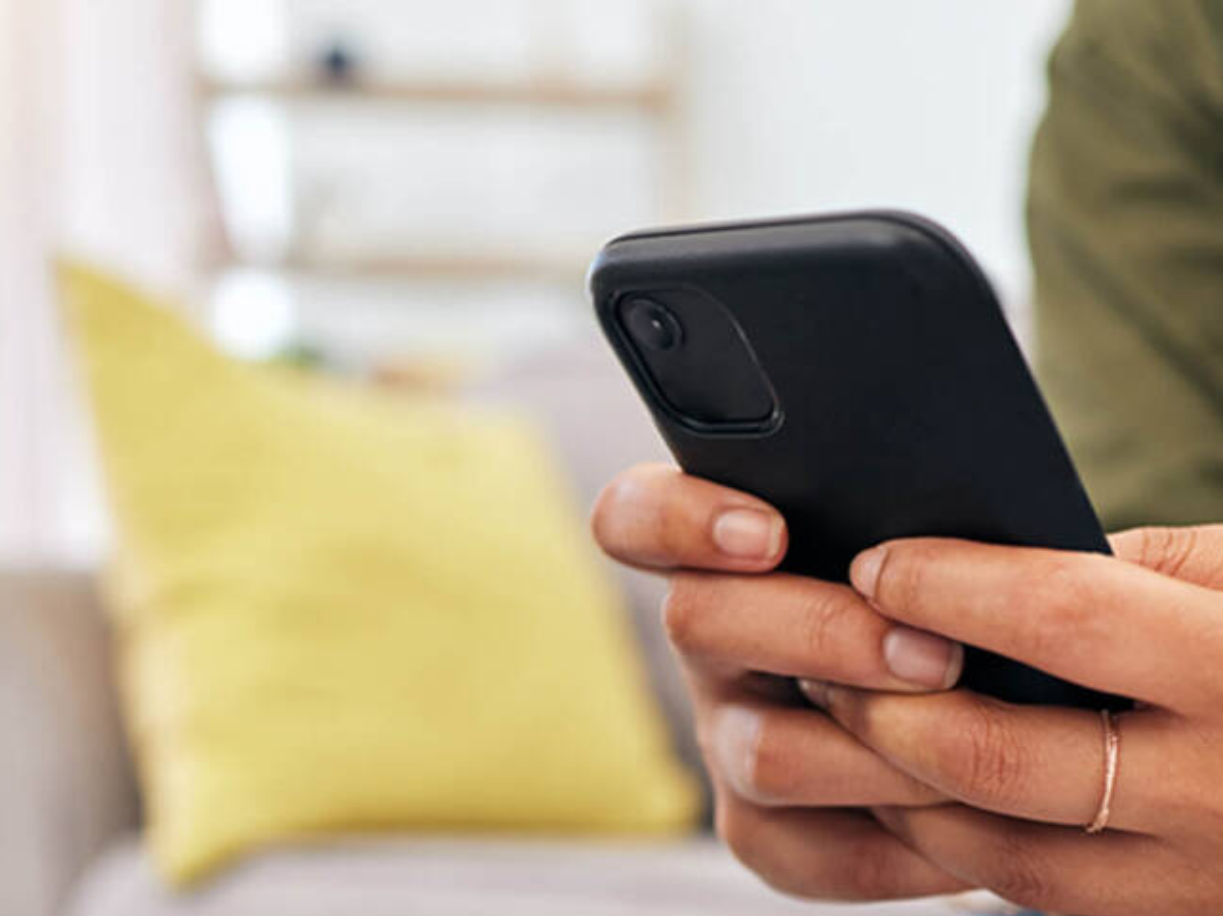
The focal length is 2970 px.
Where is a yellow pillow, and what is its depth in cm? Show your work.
Pixel: (347, 604)
Opposite edges: (61, 282), (682, 827)
Size in pixels = sqrt((682 - 61)^2 + (827 - 282)^2) = 826 px
Physical size ≈ 48.0 cm
Distance from the camera = focal length * physical size / size in pixels = 2970 * 48.0 / 826 = 172.6 cm
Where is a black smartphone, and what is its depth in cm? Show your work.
Pixel: (848, 395)
Opposite edges: (629, 235), (1121, 703)
Size in pixels = sqrt((1121 - 629)^2 + (703 - 235)^2) = 679 px
Physical size ≈ 15.2 cm
Distance from the camera = focal length * physical size / size in pixels = 2970 * 15.2 / 679 = 66.5 cm
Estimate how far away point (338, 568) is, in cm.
171.2
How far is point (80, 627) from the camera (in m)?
1.777
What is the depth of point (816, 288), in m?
0.639
